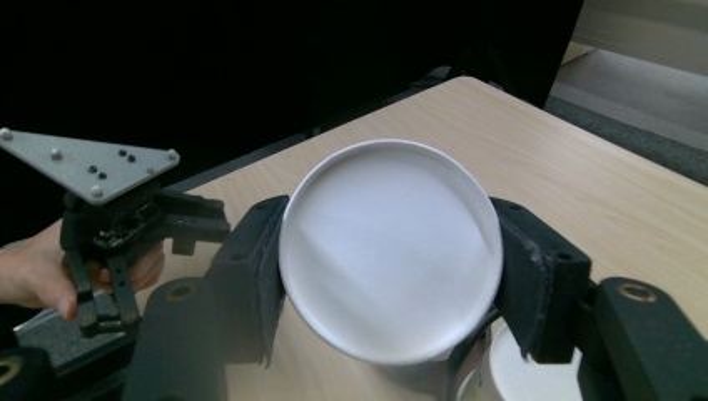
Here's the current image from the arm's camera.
In the real world, how wide is the white paper cup at pixel (x=391, y=234)?
A) 1.3 cm
B) 2.0 cm
C) 3.2 cm
D) 5.1 cm
D
Tell me the distance from the viewpoint to the white paper cup at pixel (x=391, y=234).
A) 4.8 cm
B) 8.5 cm
C) 2.7 cm
D) 15.2 cm
B
